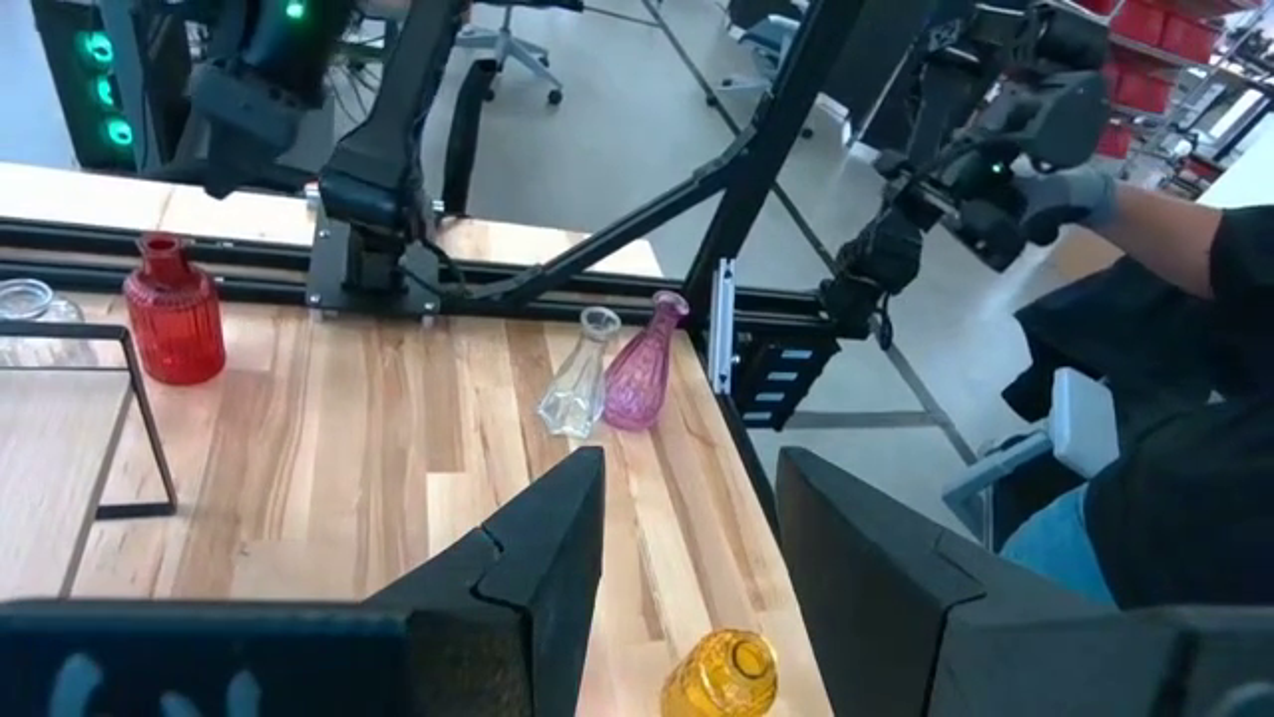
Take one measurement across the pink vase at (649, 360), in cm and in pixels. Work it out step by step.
Real size ≈ 4.9 cm
Edge pixels: (619, 352), (667, 366)
Size in pixels = sqrt((667 - 619)^2 + (366 - 352)^2) = 50 px
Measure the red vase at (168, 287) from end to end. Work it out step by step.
Real size ≈ 12.3 cm
Edge pixels: (157, 234), (190, 382)
Size in pixels = sqrt((190 - 157)^2 + (382 - 234)^2) = 152 px
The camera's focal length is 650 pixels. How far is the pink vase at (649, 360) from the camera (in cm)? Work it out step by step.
Distance from the camera = focal length * real size / size in pixels = 650 * 4.9 / 50 = 63.7 cm
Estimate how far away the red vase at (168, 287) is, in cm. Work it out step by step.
Distance from the camera = focal length * real size / size in pixels = 650 * 12.3 / 152 = 52.6 cm
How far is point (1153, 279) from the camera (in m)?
1.078
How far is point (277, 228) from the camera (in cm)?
70.6
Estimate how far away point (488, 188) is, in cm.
253.2
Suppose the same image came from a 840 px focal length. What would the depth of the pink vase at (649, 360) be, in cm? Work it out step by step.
Distance from the camera = focal length * real size / size in pixels = 840 * 4.9 / 50 = 82.3 cm
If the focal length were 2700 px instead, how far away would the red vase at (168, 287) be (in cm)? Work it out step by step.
Distance from the camera = focal length * real size / size in pixels = 2700 * 12.3 / 152 = 218.5 cm
